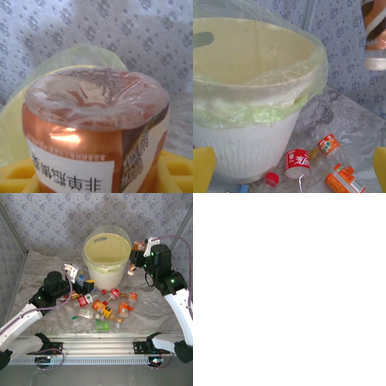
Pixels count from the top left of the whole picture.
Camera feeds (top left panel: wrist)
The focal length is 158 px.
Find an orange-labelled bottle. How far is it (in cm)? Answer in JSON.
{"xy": [96, 133], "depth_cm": 4.5}
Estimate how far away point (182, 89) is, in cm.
60.4
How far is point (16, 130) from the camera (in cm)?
34.0
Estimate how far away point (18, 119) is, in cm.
35.1
